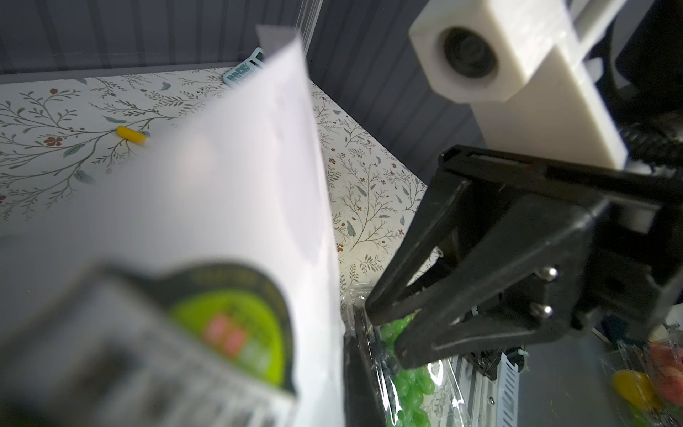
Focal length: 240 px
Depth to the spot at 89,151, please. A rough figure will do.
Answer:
311 mm.
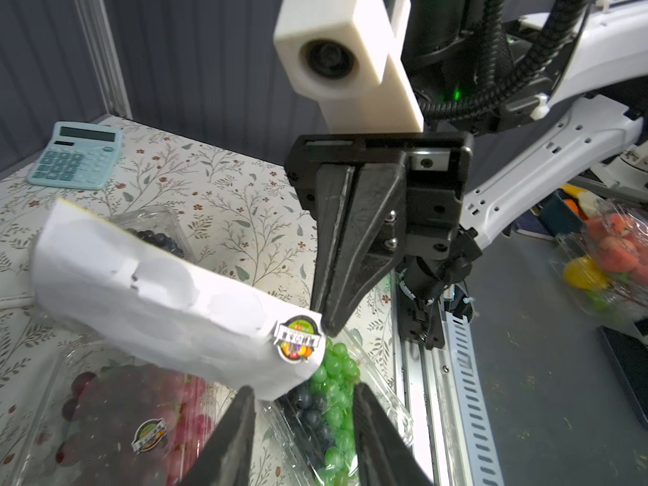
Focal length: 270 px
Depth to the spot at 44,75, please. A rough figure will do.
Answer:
497 mm.
